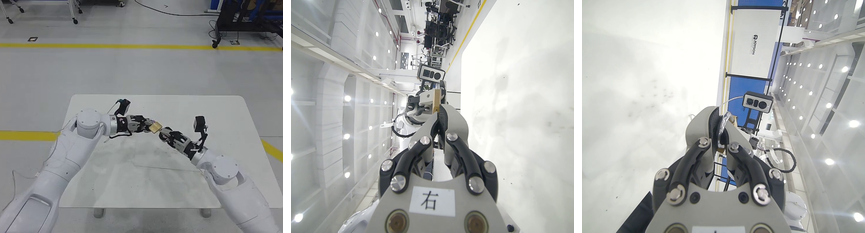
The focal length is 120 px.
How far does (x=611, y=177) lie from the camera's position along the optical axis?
0.19 m

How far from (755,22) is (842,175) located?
506.7cm

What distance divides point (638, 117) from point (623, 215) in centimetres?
22.7

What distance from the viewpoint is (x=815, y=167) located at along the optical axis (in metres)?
4.37

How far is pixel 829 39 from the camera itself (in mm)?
3848

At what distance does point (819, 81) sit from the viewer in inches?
191.10

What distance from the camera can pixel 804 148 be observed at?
200.86 inches

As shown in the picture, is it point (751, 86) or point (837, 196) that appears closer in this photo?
point (751, 86)

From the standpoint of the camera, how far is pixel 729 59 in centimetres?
289.5

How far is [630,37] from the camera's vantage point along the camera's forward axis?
17.1cm

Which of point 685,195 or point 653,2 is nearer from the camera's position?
point 685,195

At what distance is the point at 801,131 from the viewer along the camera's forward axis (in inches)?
218.34

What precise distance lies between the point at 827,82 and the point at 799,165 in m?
3.76

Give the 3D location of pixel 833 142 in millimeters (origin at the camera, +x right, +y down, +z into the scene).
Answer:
(3928, 927, 3898)

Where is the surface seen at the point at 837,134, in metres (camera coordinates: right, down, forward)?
(3.992, 0.621, 3.809)

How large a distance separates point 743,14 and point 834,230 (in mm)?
6616

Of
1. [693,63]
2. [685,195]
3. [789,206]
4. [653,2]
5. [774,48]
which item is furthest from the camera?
[774,48]

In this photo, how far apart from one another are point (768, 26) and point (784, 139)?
5291 mm

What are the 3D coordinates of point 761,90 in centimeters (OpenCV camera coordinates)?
(99.1, -67.5, 296.7)

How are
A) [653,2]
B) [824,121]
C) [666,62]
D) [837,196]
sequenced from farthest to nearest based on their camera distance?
[824,121]
[837,196]
[666,62]
[653,2]

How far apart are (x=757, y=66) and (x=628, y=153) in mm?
3012

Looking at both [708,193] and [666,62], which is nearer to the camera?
[708,193]

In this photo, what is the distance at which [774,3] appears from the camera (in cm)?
214.5
